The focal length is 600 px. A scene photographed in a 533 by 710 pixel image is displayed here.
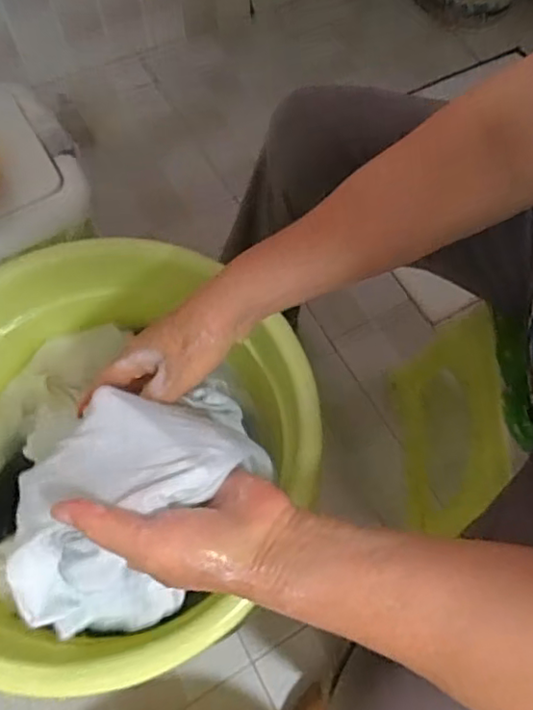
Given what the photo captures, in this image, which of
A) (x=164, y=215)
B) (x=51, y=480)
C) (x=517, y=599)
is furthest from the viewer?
(x=164, y=215)

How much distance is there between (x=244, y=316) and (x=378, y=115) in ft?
0.668

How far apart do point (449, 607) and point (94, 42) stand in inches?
42.79

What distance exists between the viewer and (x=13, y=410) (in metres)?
0.616

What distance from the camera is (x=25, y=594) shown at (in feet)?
1.263

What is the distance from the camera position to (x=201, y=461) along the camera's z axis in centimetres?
33.6

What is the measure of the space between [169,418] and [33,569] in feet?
0.412

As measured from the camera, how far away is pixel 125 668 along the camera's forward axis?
1.400 feet

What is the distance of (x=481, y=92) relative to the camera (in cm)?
34.5

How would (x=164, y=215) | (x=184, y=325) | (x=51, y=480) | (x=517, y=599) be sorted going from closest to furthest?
(x=517, y=599), (x=51, y=480), (x=184, y=325), (x=164, y=215)

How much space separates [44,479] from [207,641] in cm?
17.4

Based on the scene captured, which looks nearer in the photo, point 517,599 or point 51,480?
point 517,599

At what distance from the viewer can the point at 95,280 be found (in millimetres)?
580

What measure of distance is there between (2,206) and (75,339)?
148mm

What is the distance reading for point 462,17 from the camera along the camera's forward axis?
1115 mm

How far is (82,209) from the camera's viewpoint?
0.576 metres

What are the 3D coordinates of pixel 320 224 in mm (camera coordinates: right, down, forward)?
(37, -90, 399)

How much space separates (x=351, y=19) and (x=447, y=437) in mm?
867

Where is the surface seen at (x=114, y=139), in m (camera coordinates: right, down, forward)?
(-0.272, -0.395, 1.059)

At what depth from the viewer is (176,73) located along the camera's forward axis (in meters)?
1.082

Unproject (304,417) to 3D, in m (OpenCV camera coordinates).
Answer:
(0.032, 0.048, 0.497)
